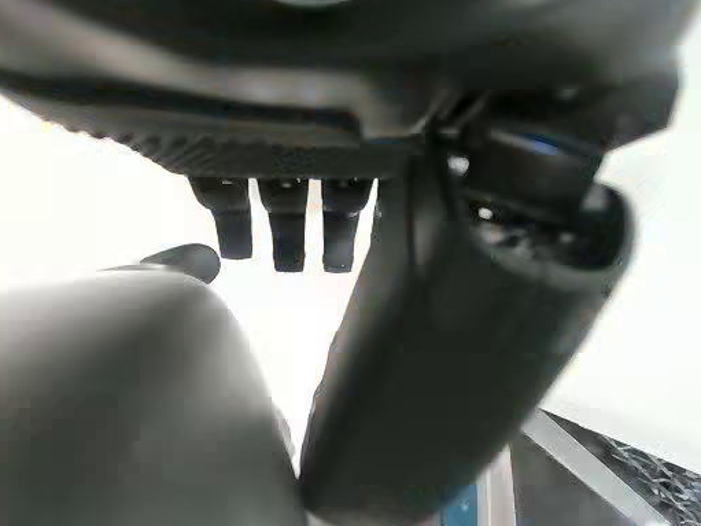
Q: Camera-to-surface at (365, 80) range? Roughly is fine.
A: 5 centimetres.
Q: I need to know if the surface at (211, 489) is closer than 8.9 centimetres to the camera. Reply YES or NO.
A: YES.
Q: How far off is the surface at (493, 370) from whoever took this picture? Roughly is fine.
A: 6 centimetres.
Q: Which is nearer to us in this shot, the surface at (152, 122) or the surface at (227, 382)?
A: The surface at (152, 122).
Q: Tell me how far into the scene the surface at (461, 73) sits, measured from the camera. Roughly is fine.
A: 5 centimetres.
Q: what is distance of the surface at (431, 338) to the camera
Roughly is fine.
A: 6 centimetres.
Q: Tell me how far it is between the surface at (211, 489) and the surface at (493, 370). Roughly is fine.
A: 5 centimetres.
Q: The surface at (152, 122) to the surface at (431, 338), how far? Roughly is fine.
A: 5 centimetres.
